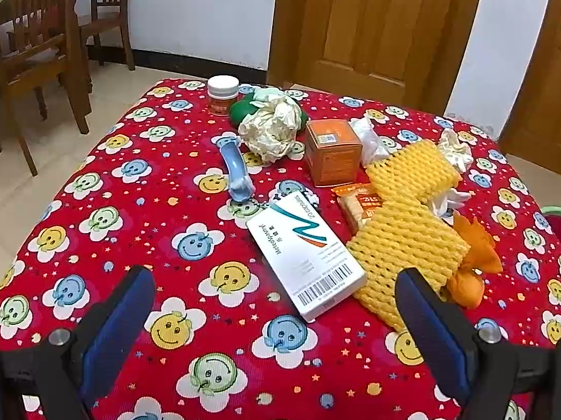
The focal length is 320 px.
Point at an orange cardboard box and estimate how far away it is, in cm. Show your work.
Position in the image: (332, 152)
Edges: (332, 119), (336, 185)
Apparent size = sqrt((336 - 332)^2 + (185 - 119)^2) = 66 px
Actual size ≈ 6.4 cm
Depth = focal length * actual size / apparent size = 320 * 6.4 / 66 = 31.0 cm
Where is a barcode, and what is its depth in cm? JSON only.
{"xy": [326, 284], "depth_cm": 19.2}
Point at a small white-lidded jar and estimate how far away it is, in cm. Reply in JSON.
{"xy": [223, 95], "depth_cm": 38.6}
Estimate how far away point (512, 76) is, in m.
1.202
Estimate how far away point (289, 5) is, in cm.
146.6
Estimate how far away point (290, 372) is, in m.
0.167
